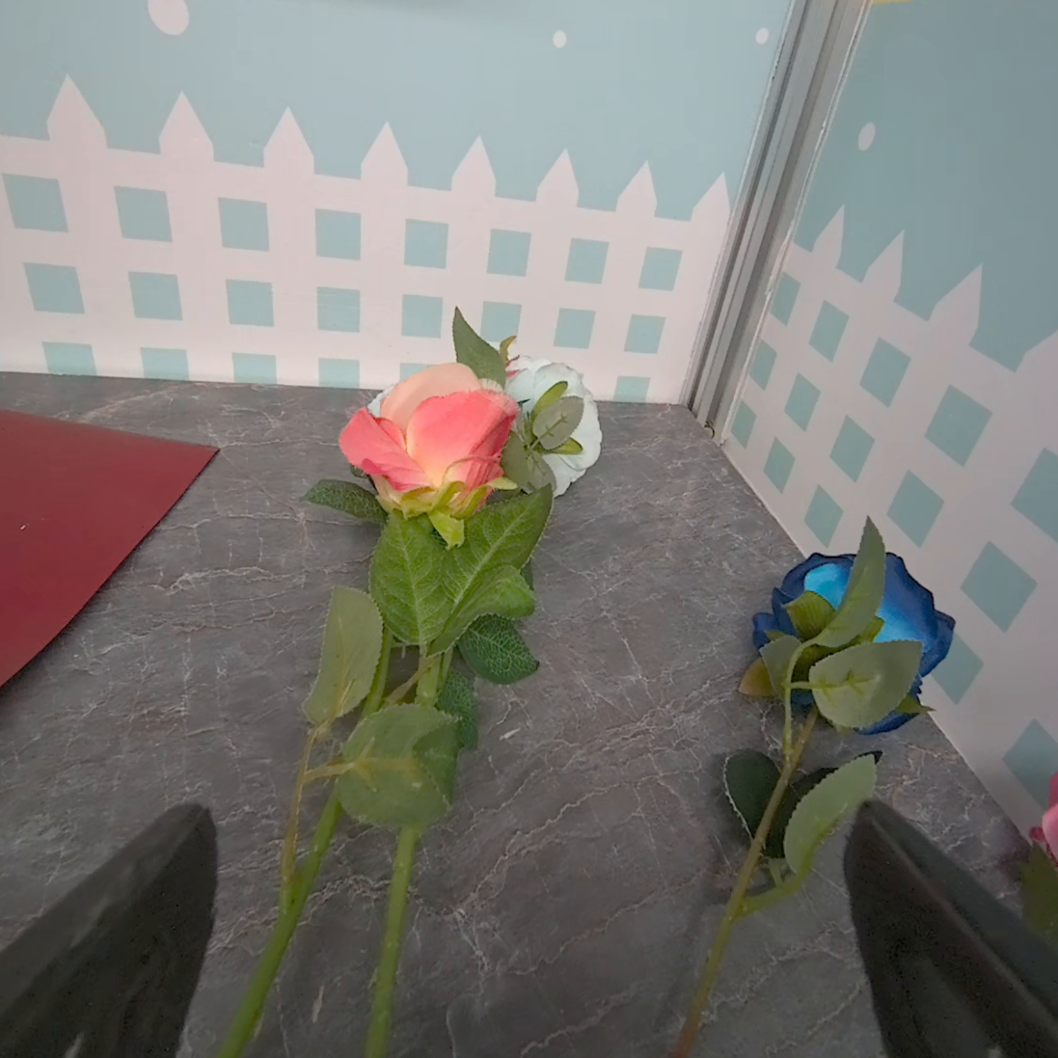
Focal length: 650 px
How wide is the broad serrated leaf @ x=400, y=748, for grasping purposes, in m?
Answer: 0.034 m
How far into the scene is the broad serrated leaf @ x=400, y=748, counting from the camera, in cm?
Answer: 20.4 cm
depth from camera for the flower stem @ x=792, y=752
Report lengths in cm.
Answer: 23.8 cm
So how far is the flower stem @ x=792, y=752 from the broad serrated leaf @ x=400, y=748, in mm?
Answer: 142 mm
